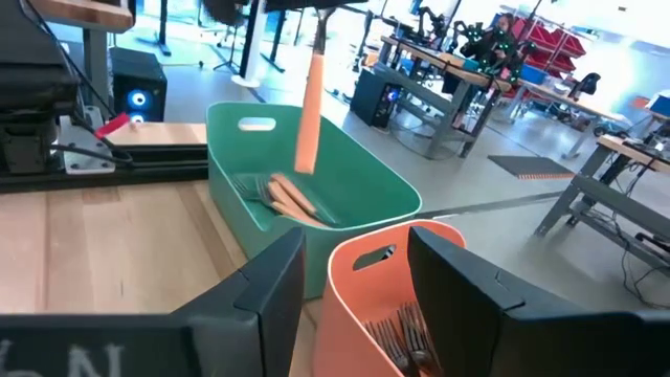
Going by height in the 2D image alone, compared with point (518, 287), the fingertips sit higher.
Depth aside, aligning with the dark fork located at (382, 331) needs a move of 4 cm to the right and 21 cm down.
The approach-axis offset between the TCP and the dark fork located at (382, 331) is 18 cm.
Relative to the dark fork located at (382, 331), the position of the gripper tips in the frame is higher.
